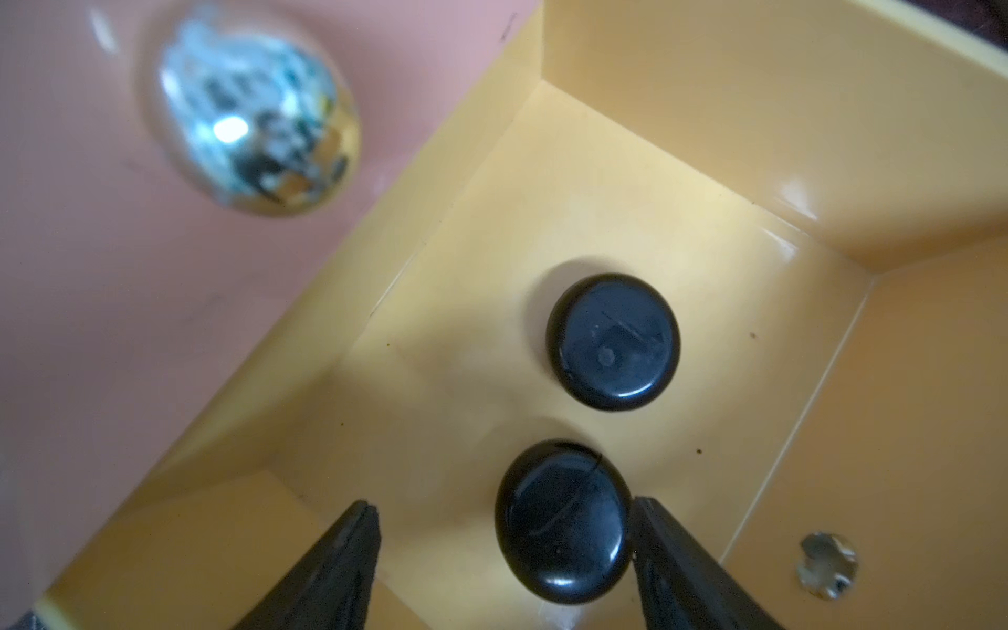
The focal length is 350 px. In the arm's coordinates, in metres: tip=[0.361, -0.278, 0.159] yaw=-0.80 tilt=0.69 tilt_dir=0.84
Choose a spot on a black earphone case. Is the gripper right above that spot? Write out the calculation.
Black earphone case: at (565, 524)
Where the gripper would land: (509, 487)
Offset right in the picture ≈ 0.019 m
Offset up in the picture ≈ -0.010 m
Picture right, in the arm's axes = (cos(yaw), sin(yaw)) = (cos(-0.80), sin(-0.80)) = (0.697, -0.717)
Picture up, in the arm's axes = (-sin(yaw), cos(yaw)) = (0.717, 0.697)
Move = offset right × picture right + offset up × picture up = 0.019 × (0.697, -0.717) + (-0.010) × (0.717, 0.697) = (0.006, -0.021) m
Target = tip + move = (0.361, -0.278) + (0.006, -0.021) = (0.367, -0.299) m
Length of the move = √(0.006² + (-0.021)²) = 0.022 m
Lined up (within 0.02 m)? 0.022 ≥ 0.02, so no
